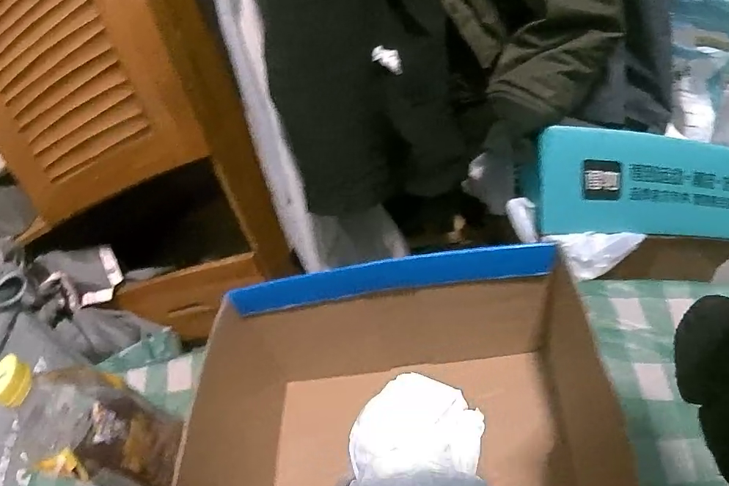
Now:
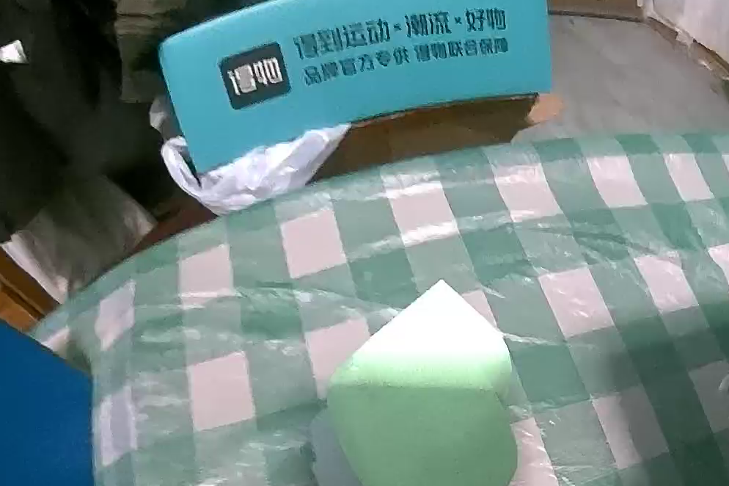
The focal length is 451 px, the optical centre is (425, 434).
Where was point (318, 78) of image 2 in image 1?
[636, 197]
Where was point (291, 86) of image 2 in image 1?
[620, 196]
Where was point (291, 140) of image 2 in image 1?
[610, 234]
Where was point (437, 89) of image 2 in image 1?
[698, 226]
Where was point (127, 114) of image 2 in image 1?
[468, 159]
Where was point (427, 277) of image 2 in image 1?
out of view
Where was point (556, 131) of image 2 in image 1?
hidden
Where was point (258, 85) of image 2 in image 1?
[601, 187]
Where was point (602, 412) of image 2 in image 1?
out of view
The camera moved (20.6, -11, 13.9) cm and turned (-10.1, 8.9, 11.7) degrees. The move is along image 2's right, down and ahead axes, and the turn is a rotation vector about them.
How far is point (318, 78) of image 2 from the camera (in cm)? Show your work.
In image 1: (636, 197)
Lens distortion: too large to triangulate
Depth ≈ 27.6 cm
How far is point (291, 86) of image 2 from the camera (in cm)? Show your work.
In image 1: (620, 196)
Lens distortion: too large to triangulate
Depth ≈ 27.5 cm
